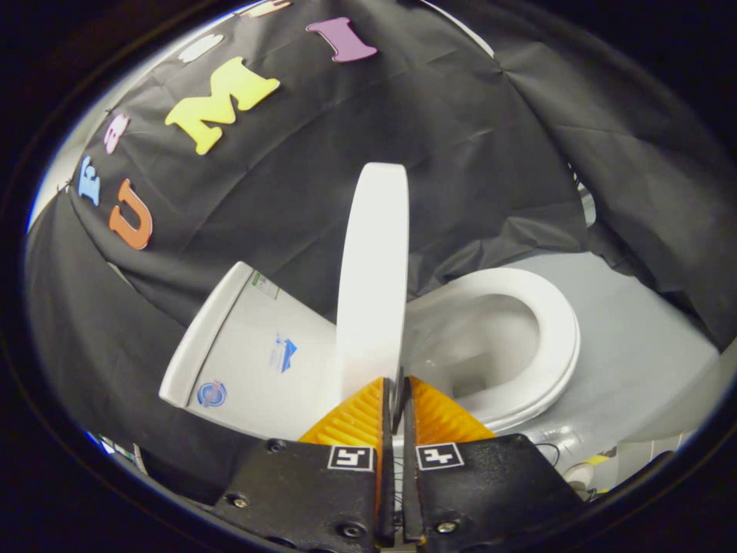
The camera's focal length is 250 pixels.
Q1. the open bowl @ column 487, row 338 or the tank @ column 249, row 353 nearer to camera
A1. From the camera's viewpoint, the closer of the open bowl @ column 487, row 338 and the tank @ column 249, row 353 is the tank.

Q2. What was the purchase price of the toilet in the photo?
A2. The purchase price cannot be determined from the photo.

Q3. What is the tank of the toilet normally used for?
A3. Storing water for flushing

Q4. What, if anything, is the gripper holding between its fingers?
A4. Nothing that can be seen

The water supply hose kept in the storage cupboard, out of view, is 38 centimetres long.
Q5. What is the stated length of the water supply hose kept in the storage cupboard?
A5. The water supply hose is stated to be 38 centimetres long.

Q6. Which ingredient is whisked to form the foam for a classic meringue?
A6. Egg whites

